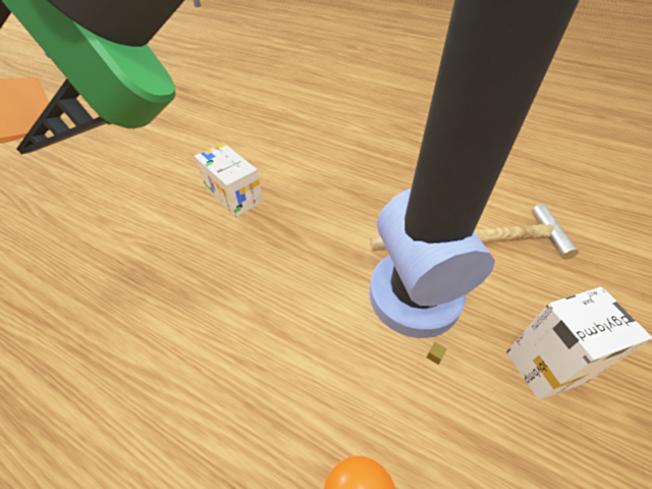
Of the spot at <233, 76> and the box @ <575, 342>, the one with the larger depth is the spot at <233, 76>.
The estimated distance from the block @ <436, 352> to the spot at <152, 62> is 45.2 cm.
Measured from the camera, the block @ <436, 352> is 48.6 cm away.
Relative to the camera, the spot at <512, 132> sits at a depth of 30.7 cm.
